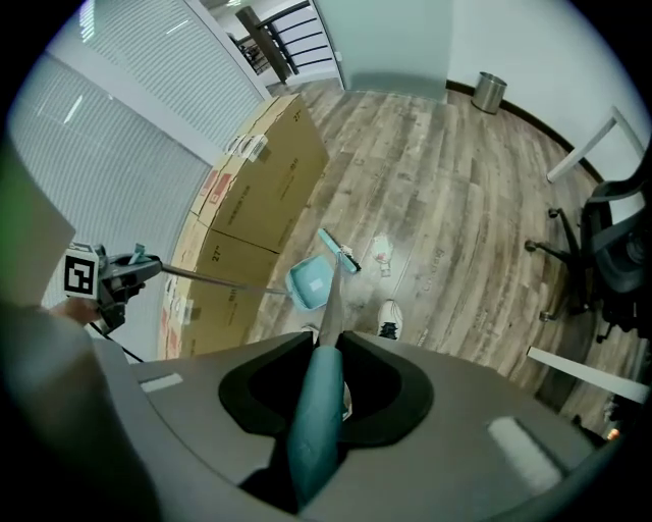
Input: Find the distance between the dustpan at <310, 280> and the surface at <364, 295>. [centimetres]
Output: 27.6 cm or so.
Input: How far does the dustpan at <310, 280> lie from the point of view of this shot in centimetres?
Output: It's roughly 77.2 cm from the lens.
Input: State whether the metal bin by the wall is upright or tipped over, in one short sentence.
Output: The metal bin is standing upright.
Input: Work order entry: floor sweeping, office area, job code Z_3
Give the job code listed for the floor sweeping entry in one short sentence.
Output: The job code for the floor sweeping is Z_3.
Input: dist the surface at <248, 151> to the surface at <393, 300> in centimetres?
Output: Somewhere around 84.7 cm.
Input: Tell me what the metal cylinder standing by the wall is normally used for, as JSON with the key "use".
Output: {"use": "holding trash"}
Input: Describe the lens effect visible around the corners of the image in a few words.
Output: Fisheye distortion with dark corners
